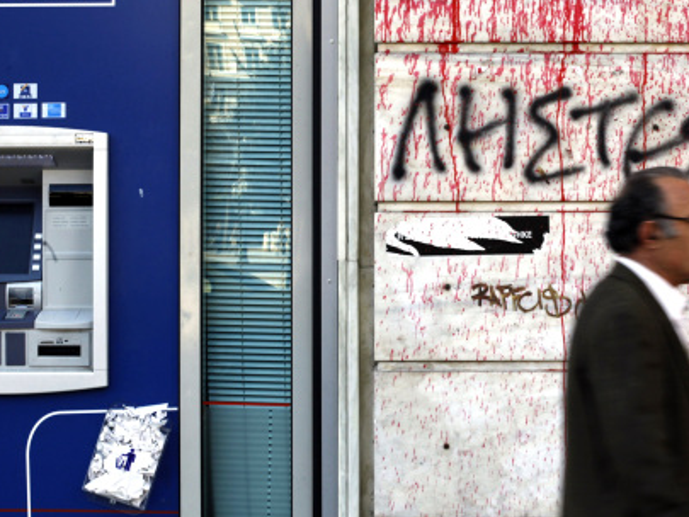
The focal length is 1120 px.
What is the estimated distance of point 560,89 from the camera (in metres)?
3.94

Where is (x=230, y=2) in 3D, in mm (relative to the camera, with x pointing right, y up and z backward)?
(-407, 917, -4033)

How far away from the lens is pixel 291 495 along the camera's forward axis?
404cm

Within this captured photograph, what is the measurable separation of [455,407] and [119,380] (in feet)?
3.89

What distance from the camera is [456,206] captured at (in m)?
3.96

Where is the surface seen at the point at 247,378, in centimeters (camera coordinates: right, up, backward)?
(-35, -43, -406)

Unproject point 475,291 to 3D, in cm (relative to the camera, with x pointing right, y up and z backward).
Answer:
(46, -12, -395)

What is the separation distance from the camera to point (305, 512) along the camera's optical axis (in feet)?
13.2

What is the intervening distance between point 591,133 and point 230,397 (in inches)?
63.0

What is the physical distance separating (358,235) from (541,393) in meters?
0.86

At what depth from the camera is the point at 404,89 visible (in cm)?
395

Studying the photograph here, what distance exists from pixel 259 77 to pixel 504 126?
90 cm

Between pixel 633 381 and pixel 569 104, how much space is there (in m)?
2.02

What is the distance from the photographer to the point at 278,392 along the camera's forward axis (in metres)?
4.05

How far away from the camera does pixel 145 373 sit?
398 centimetres

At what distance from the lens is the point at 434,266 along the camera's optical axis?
395cm

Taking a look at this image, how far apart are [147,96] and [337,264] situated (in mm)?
894

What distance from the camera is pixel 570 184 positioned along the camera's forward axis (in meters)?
3.94
